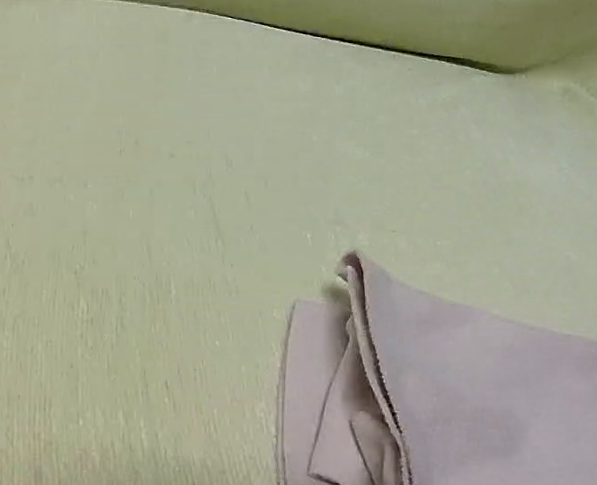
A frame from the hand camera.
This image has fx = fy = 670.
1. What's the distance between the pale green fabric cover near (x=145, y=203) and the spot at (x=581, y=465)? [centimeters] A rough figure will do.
Approximately 16 centimeters
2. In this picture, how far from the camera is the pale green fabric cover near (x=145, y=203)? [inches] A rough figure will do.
Approximately 8 inches
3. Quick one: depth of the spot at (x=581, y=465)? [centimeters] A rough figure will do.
Approximately 18 centimeters
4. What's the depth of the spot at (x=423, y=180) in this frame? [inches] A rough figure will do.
Approximately 11 inches
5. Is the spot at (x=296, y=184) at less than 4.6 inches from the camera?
No
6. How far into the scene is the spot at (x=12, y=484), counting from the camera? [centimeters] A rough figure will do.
Approximately 12 centimeters
